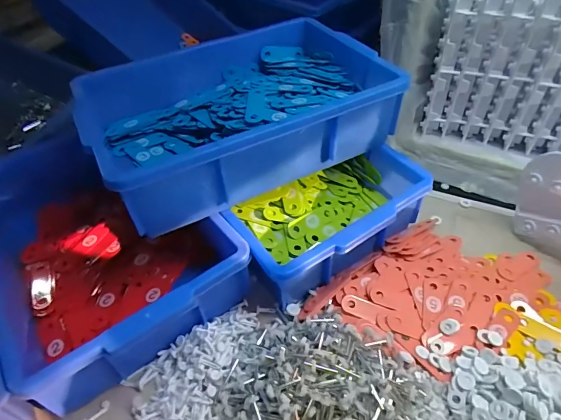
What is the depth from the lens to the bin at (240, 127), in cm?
53.0
